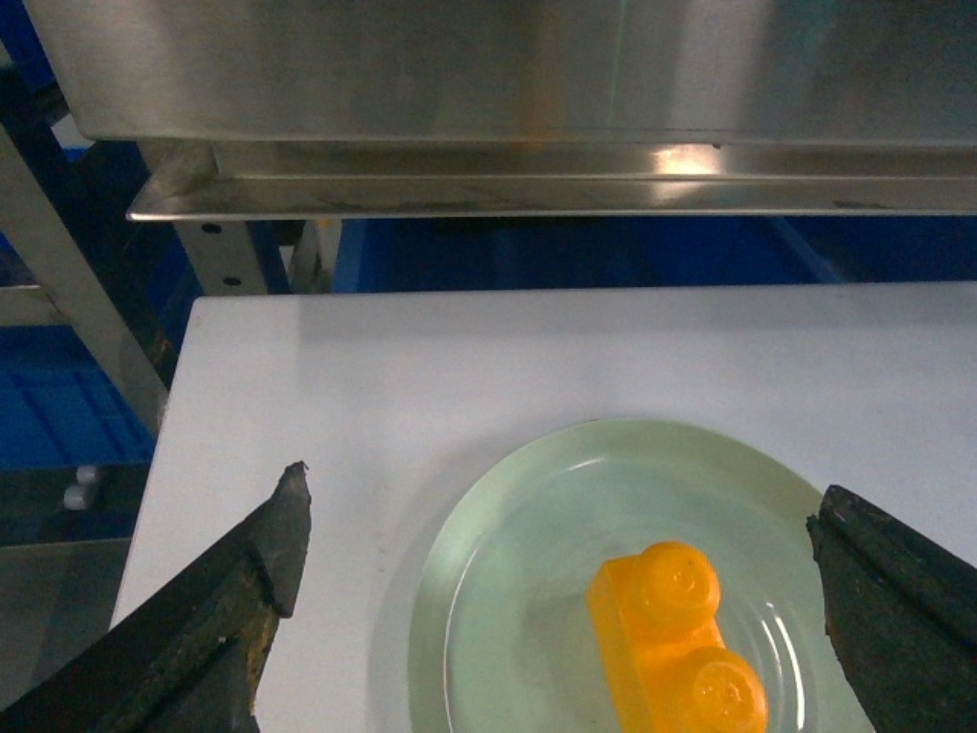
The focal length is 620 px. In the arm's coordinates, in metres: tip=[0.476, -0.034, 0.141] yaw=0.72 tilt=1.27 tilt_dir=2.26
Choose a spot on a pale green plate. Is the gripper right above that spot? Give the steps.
Pale green plate: pixel (504, 581)
Spot straight below the gripper: (507, 726)
Offset right in the picture ≈ 0.000 m
Offset up in the picture ≈ 0.048 m
Picture right, in the arm's axes = (cos(yaw), sin(yaw)) = (cos(0.72), sin(0.72)) = (0.752, 0.659)
Picture up, in the arm's axes = (-sin(yaw), cos(yaw)) = (-0.659, 0.752)
Move = offset right × picture right + offset up × picture up = 0.000 × (0.752, 0.659) + 0.048 × (-0.659, 0.752) = (-0.032, 0.036) m
Target = tip + move = (0.476, -0.034) + (-0.032, 0.036) = (0.444, 0.002) m
Length of the move = √((-0.032)² + 0.036²) = 0.048 m
Lined up (within 0.02 m)? 0.048 ≥ 0.02, so no
